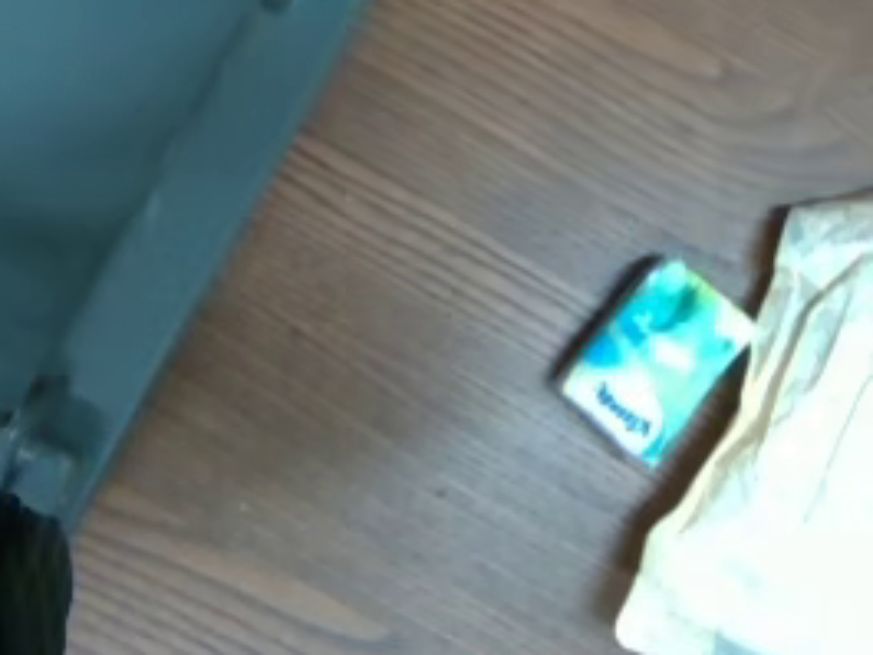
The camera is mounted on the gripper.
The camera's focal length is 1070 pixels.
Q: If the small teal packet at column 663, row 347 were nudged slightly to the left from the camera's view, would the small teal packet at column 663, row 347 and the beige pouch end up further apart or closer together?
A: Further apart
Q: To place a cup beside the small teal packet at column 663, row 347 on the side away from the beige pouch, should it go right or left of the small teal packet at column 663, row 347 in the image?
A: Left
